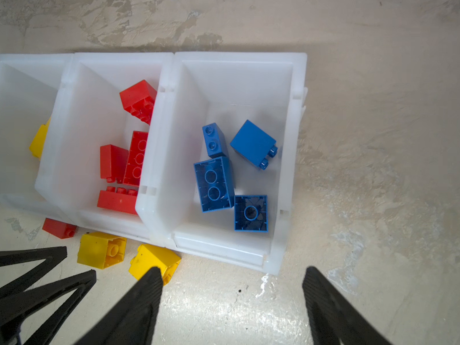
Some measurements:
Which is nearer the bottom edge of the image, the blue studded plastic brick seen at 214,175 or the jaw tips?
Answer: The jaw tips.
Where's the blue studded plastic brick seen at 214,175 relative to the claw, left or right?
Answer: Left.
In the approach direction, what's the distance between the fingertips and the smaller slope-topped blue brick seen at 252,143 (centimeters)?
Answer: Roughly 13.2 cm.
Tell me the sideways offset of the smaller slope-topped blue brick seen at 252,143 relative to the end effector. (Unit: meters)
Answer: 0.019 m right.
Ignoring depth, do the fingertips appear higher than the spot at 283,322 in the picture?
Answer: Yes.
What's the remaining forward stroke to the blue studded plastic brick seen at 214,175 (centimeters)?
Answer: Roughly 11.4 cm.
